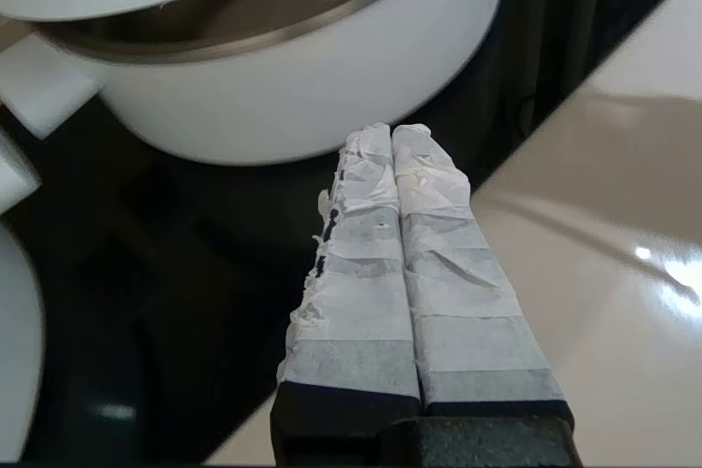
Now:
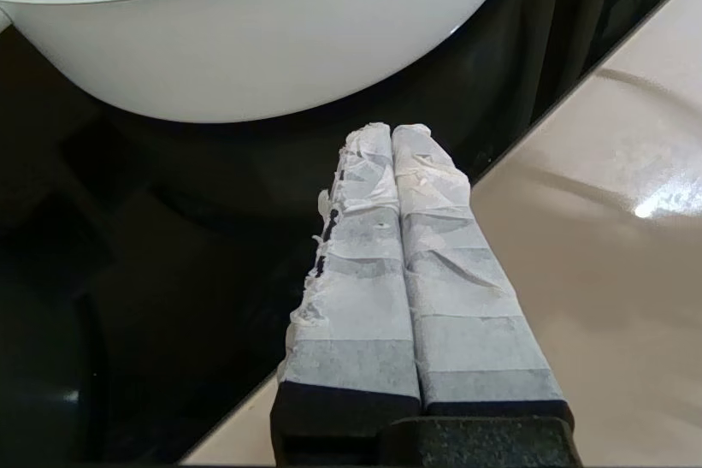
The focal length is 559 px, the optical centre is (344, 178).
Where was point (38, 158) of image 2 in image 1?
[110, 197]
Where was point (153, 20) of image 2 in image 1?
[216, 85]
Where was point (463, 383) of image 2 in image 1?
on the gripper
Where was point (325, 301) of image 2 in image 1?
on the gripper
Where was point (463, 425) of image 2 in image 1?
on the gripper
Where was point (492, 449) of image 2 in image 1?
on the gripper
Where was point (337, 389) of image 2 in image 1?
on the gripper
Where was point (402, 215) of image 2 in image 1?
on the gripper
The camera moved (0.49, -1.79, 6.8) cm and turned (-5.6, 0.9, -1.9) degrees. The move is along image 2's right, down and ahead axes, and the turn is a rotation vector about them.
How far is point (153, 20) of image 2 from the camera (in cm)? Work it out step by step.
In image 1: (216, 85)
Lens distortion: small
With the camera's turn undone = (216, 85) rotated by (5.6, -0.9, 1.9) degrees = (208, 23)
Shift in x = 208 - 153 = 55 px
Pixels from centre = 208 - 344 = -136 px
Depth = (focal length * move right - pixels from centre * move ahead) / shift = (559 * 0.49 - (-136) * 6.8) / 55 = (273.91 - (-924.8)) / 55 = 1198.71 / 55 = 21.8 cm
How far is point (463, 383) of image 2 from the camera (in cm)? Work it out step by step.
In image 1: it moves with the camera, so can't triangulate
Depth by eye ~ 7.5 cm
